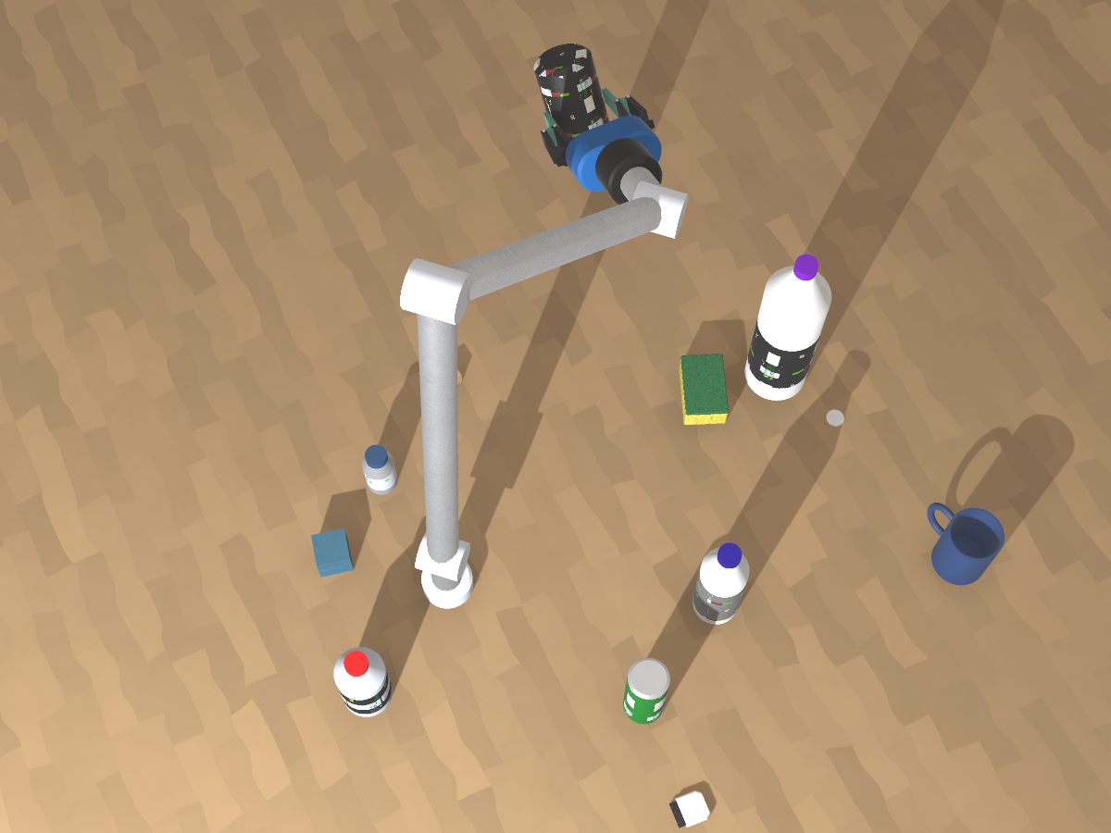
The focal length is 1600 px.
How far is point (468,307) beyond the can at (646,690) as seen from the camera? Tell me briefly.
0.38 metres, approximately.

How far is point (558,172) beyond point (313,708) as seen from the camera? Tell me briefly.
0.35 metres, approximately.

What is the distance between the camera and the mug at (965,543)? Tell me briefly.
Maybe 2.19 metres.

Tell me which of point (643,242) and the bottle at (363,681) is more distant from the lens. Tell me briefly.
Farther: point (643,242)

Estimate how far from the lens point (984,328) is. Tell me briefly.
Close to 2.34 metres.

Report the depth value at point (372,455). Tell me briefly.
Depth: 2.15 metres.

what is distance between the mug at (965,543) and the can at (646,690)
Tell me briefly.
Around 0.53 metres, point to point.

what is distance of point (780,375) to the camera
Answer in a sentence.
That's 2.21 metres.

